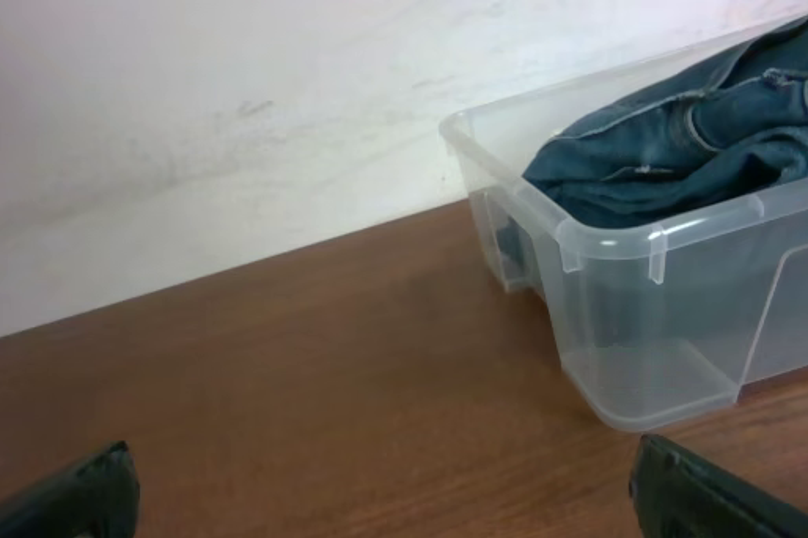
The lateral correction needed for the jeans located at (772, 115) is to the right.
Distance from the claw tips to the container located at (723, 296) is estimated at twenty-two centimetres.
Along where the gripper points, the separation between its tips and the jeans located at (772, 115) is sixteen centimetres.
